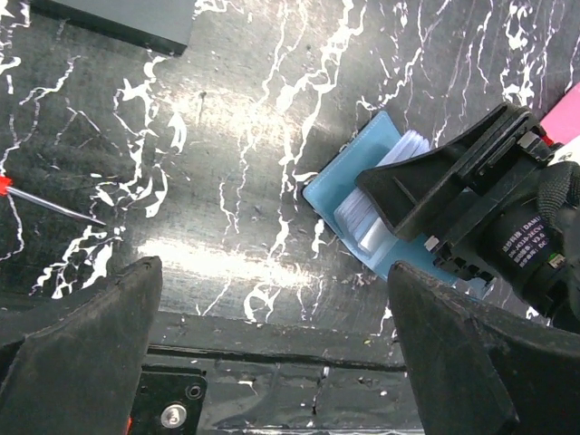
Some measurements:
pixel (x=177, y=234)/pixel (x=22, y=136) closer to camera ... Pixel (x=22, y=136).
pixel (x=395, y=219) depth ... 10 inches.
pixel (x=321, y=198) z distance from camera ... 13 inches.
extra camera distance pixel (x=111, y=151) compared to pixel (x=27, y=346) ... 8 inches.
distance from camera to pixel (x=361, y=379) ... 15 inches.
